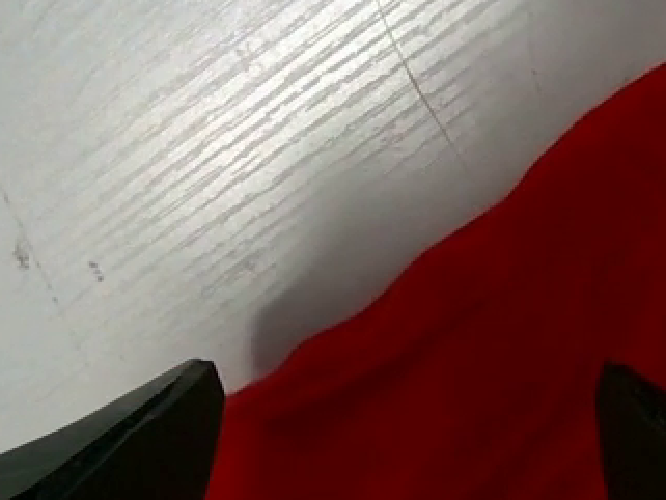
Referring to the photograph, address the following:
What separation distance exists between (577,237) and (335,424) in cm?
6.2

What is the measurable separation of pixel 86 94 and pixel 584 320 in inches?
4.12

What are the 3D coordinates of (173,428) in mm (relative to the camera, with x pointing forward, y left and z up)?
(126, 24, -27)

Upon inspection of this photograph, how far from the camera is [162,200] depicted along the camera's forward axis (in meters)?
0.17

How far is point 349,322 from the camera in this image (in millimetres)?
163

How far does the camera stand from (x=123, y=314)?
17.2cm

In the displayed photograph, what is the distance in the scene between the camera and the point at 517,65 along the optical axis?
14.7 cm

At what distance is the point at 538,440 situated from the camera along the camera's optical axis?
0.16 metres

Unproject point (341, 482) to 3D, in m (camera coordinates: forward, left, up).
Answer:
(0.170, -0.002, -0.049)

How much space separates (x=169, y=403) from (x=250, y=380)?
46 millimetres

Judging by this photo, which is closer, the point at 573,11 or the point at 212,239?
the point at 573,11

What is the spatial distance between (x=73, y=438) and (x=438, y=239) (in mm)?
77

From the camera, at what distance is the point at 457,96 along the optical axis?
0.491 feet

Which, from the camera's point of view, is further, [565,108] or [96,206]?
[96,206]

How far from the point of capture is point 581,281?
0.15 m

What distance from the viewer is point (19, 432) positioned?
0.18 m

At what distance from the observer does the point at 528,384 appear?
6.23 inches

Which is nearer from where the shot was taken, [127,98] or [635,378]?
[635,378]

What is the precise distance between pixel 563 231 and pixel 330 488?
0.238ft

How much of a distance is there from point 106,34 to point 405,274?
0.235 ft

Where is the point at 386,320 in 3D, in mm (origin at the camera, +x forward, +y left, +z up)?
(161, -11, -14)
